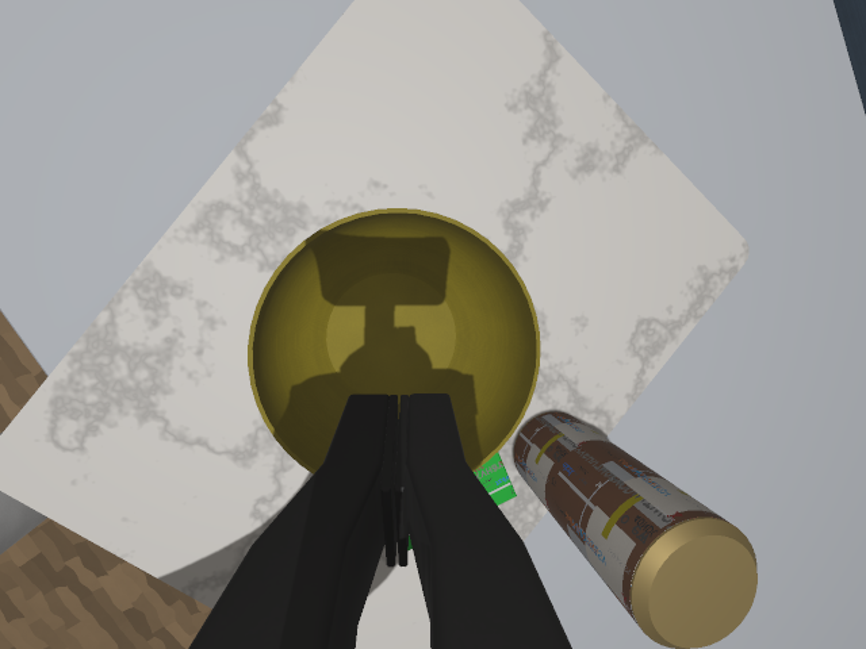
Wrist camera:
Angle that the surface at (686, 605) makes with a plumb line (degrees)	90
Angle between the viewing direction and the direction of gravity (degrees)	12
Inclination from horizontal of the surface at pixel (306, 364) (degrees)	50
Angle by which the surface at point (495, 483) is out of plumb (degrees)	90
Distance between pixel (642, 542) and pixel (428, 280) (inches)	6.5
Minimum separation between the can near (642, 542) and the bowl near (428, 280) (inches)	1.4
